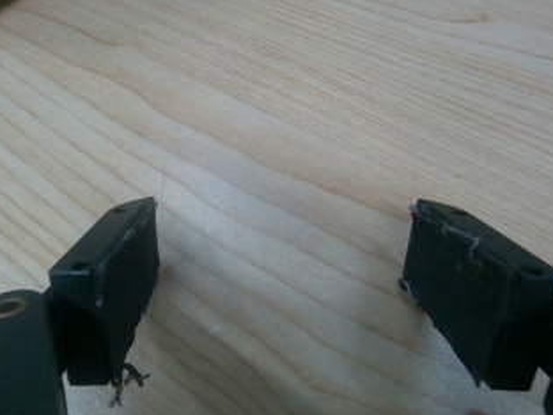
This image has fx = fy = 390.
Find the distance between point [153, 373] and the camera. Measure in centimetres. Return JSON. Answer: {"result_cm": 9.1}
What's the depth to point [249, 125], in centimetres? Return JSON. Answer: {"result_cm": 13.1}
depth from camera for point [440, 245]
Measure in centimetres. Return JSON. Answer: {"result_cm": 8.2}
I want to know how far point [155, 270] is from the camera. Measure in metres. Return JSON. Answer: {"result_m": 0.092}
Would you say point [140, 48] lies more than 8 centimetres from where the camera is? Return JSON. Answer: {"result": true}
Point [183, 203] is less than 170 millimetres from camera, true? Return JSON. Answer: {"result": true}
